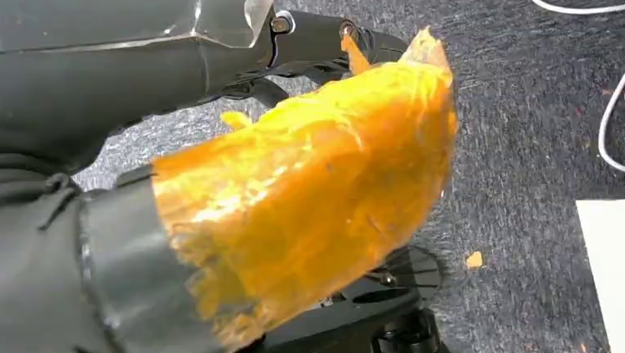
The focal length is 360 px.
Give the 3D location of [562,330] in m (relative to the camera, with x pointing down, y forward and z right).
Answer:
(0.228, 0.514, 0.369)

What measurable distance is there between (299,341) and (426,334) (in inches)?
4.09

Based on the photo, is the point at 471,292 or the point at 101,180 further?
the point at 101,180

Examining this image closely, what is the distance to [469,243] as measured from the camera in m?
0.581

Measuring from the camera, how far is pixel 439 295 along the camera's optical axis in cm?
59.2

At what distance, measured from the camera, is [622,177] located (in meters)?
0.498

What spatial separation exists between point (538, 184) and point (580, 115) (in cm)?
12.0

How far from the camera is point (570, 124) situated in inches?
20.94

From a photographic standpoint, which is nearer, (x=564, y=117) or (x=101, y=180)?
(x=564, y=117)

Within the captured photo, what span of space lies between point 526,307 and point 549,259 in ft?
0.270

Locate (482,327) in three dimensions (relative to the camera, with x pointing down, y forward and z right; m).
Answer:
(0.241, 0.559, 0.271)

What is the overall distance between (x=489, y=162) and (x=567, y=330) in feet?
0.893

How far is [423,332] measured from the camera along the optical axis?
0.761 feet

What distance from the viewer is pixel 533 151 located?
0.552 meters

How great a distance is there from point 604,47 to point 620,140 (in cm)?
14.1

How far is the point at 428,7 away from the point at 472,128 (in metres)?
0.241

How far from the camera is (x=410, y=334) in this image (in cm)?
23.4

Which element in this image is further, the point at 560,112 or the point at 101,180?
the point at 101,180

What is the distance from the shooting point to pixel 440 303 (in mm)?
590

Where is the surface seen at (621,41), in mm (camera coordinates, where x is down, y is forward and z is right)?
(-199, 508, 454)

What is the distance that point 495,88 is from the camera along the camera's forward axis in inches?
23.01
